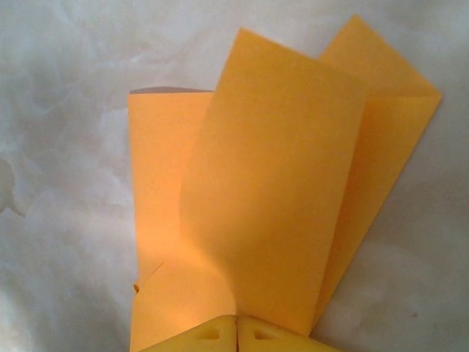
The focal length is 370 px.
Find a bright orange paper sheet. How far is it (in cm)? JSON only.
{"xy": [266, 175], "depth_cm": 7.8}
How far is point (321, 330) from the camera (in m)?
0.08
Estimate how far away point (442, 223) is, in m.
0.06
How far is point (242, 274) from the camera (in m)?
0.09
